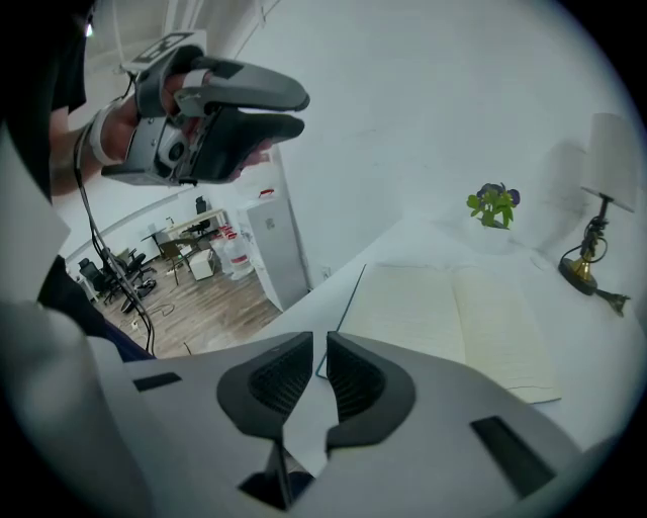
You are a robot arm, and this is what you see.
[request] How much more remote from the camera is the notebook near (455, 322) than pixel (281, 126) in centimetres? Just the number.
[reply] 4.2
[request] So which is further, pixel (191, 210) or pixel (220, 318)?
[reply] pixel (191, 210)
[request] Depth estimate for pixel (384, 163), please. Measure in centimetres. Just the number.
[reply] 46.8
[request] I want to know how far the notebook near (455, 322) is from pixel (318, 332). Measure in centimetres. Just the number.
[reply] 18.8
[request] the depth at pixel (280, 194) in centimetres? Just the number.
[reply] 95.1
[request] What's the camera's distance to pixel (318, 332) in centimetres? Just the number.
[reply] 20.0
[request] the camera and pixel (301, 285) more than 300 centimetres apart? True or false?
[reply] false
